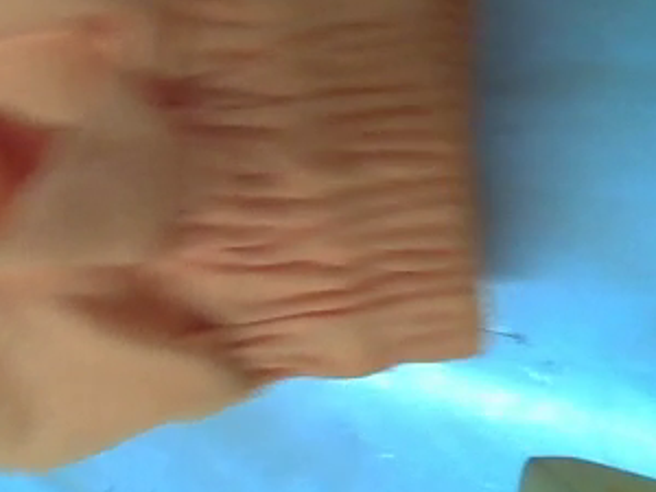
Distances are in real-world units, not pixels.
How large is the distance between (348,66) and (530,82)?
0.139 feet

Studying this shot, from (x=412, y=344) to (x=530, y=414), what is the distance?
0.151ft

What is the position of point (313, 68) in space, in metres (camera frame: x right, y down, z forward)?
(-0.002, -0.026, 0.127)

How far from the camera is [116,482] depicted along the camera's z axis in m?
0.231

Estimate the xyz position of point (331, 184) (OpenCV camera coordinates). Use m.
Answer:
(0.000, -0.009, 0.128)

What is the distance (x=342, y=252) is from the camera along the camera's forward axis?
130 mm

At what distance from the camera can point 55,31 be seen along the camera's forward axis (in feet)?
0.450

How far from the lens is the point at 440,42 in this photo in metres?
0.129

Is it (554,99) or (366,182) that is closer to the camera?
(366,182)

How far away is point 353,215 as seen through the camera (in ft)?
0.425

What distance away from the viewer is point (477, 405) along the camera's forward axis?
6.94 inches

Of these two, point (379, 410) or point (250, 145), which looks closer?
point (250, 145)

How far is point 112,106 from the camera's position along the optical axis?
13.1 centimetres

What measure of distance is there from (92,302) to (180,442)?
0.094 m

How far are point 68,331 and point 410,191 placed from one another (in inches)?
2.25

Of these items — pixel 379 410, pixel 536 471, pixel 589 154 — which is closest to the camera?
pixel 536 471

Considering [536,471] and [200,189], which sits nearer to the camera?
[536,471]

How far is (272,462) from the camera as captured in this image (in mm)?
204

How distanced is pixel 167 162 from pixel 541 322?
0.255ft

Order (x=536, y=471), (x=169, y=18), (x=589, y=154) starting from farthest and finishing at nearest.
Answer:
(x=589, y=154) → (x=169, y=18) → (x=536, y=471)

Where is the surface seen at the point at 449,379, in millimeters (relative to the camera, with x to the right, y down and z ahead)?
(24, 26, 177)

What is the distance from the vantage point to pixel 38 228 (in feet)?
0.417
